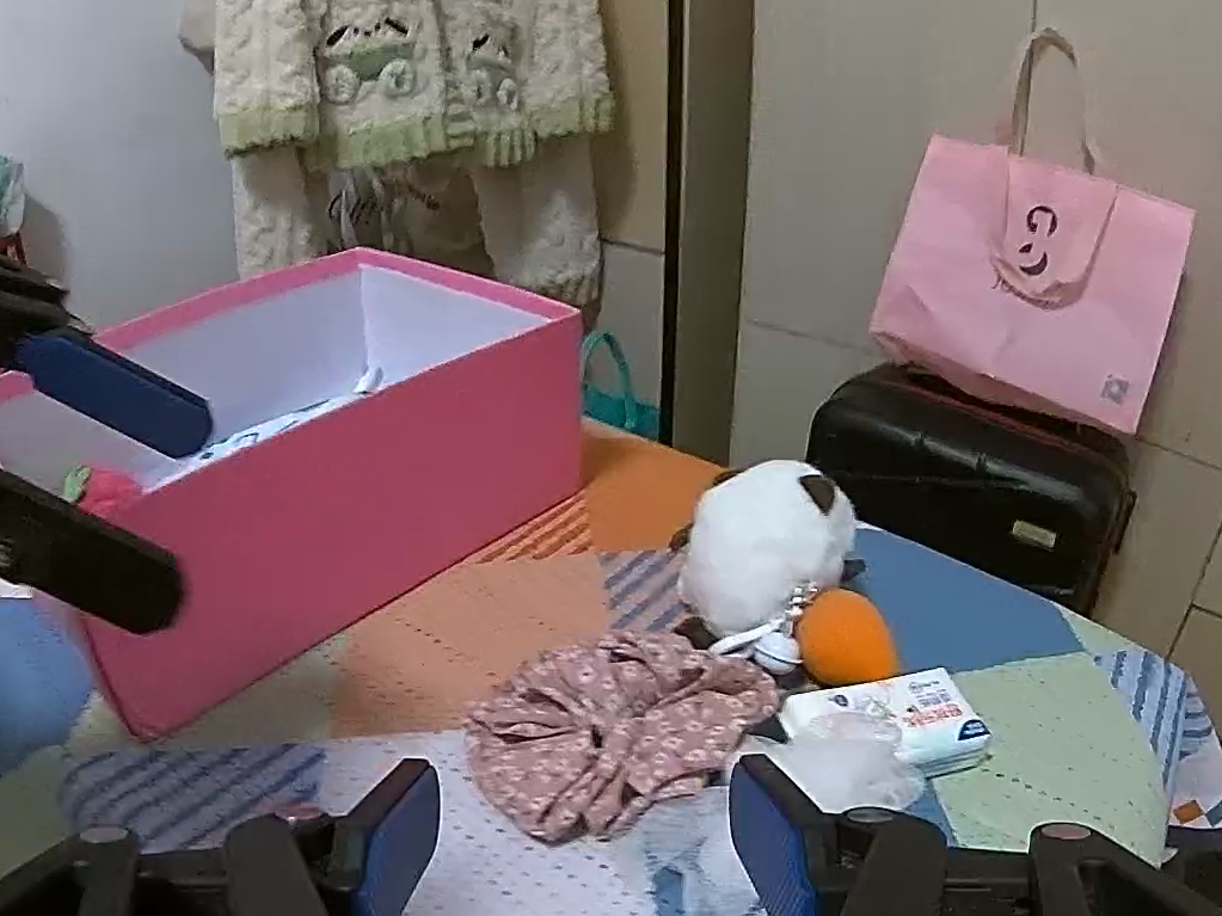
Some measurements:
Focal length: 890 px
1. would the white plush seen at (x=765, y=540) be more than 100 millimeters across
Nope
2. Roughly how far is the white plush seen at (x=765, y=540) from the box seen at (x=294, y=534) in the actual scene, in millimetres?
Around 197 millimeters.
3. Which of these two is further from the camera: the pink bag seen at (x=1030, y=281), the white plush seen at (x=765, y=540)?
The pink bag, by depth.
